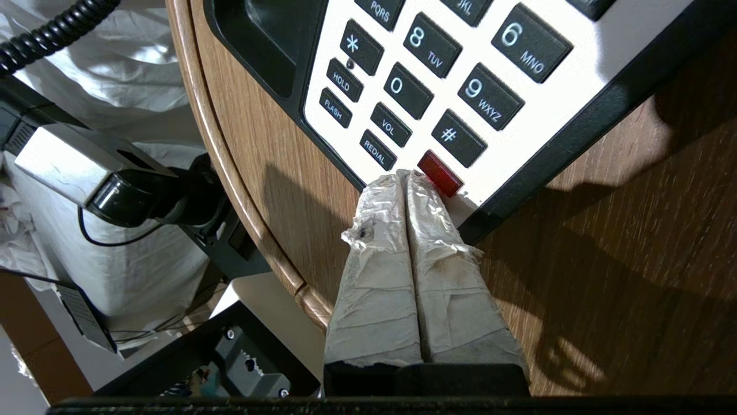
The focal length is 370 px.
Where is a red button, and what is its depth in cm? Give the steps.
Location: (446, 180)
Opposite edges: (422, 157), (456, 191)
Apparent span = √((456 − 422)² + (191 − 157)²) = 48 px
True span ≈ 1.4 cm
Depth = focal length × true span ÷ apparent span = 370 × 1.4 ÷ 48 = 10.8 cm
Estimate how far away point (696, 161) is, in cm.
9.8
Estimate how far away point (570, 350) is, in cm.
14.7
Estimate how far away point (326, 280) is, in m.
0.238
